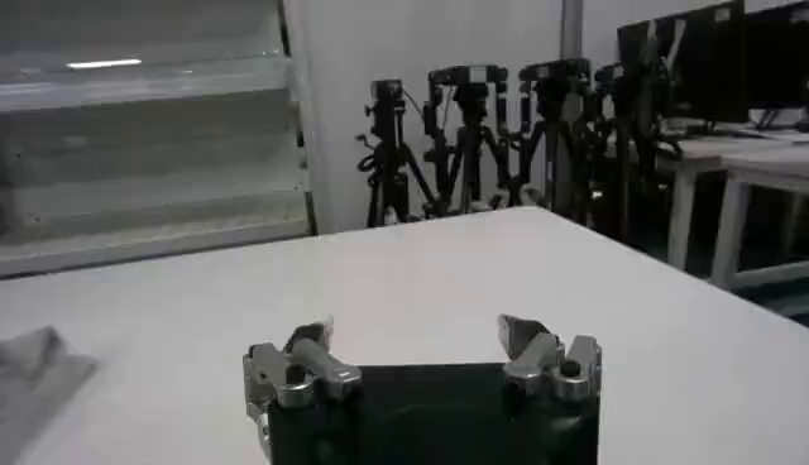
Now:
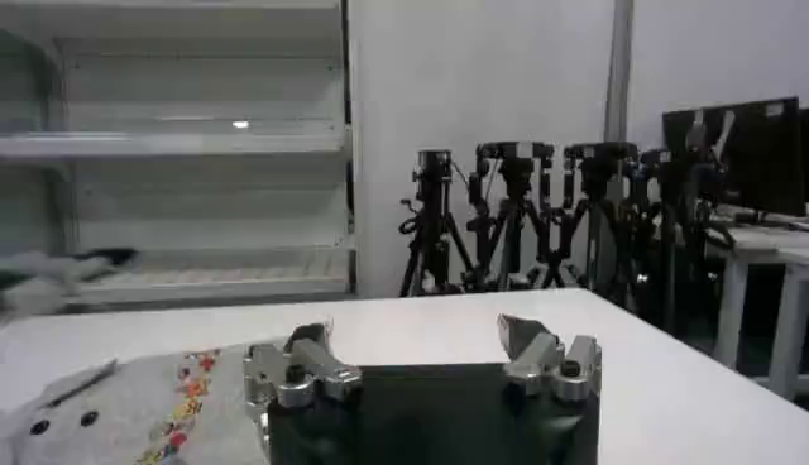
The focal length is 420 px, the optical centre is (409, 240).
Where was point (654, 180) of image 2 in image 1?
[609, 96]
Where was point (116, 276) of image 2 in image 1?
[60, 239]
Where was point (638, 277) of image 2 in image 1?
[594, 194]
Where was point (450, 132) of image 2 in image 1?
[399, 61]
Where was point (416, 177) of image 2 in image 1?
[369, 110]
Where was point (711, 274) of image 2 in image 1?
[661, 185]
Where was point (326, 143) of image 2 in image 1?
[273, 81]
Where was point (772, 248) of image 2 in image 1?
[716, 155]
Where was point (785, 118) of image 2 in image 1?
[733, 23]
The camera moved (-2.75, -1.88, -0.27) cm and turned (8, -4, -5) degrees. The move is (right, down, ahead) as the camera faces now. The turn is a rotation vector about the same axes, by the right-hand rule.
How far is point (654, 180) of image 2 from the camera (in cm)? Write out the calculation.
In image 1: (609, 96)
Lens distortion: small
Corrected for the turn = (609, 96) rotated by (-8, 4, 5) degrees = (648, 174)
Disparity in x = 648 - 654 = -6 px, too small to triangulate
Estimated depth: about 141.8 cm
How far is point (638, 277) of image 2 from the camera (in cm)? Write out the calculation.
In image 1: (594, 194)
Lens distortion: small
Corrected for the turn = (594, 194) rotated by (-8, 4, 5) degrees = (630, 270)
Disparity in x = 630 - 638 = -8 px, too small to triangulate
Estimated depth: about 118.6 cm
